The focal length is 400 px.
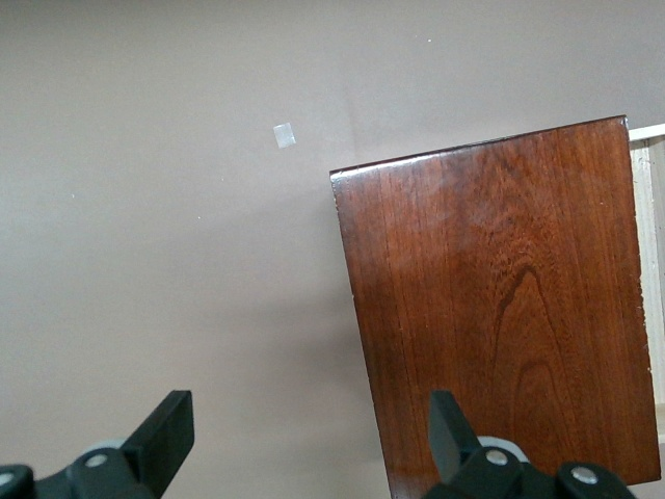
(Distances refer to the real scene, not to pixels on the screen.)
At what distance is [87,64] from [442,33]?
0.48m

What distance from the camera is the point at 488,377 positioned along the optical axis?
1.212 ft

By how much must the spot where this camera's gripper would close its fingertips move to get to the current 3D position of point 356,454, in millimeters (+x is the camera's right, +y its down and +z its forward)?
(42, 242, 443)

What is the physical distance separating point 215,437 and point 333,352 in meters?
0.23

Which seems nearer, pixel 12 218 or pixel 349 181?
pixel 349 181

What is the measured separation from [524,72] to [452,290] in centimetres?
35.5

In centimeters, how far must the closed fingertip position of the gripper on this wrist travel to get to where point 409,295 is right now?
21.2

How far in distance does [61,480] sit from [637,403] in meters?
0.45

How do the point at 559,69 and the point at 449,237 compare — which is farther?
the point at 559,69

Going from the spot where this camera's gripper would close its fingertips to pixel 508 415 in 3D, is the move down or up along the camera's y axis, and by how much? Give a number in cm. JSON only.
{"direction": "down", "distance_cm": 8.9}

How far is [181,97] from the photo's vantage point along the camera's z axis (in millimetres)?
548

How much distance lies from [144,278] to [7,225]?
212mm

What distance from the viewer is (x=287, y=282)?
57.6cm

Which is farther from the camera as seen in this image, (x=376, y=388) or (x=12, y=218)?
(x=12, y=218)

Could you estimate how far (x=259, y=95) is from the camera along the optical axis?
0.55 m

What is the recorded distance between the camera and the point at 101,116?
554 millimetres

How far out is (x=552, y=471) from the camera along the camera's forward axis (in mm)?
383

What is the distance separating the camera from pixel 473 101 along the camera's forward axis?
53.8 centimetres

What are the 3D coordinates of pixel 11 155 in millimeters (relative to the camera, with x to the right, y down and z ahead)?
(-458, -139, 565)

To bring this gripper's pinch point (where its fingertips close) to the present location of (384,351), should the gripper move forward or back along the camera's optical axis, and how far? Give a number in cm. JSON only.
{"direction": "forward", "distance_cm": 20.4}

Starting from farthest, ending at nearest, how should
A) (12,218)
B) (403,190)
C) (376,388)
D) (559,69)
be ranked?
1. (12,218)
2. (559,69)
3. (376,388)
4. (403,190)

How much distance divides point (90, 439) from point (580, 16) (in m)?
0.92

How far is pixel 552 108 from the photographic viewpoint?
0.54 metres

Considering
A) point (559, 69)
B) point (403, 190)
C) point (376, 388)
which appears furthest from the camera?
point (559, 69)

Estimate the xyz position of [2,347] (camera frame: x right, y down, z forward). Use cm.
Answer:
(-50.3, 14.1, 60.3)

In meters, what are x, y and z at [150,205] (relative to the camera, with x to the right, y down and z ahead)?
(-0.263, -0.069, 0.568)

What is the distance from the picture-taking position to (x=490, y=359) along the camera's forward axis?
367mm
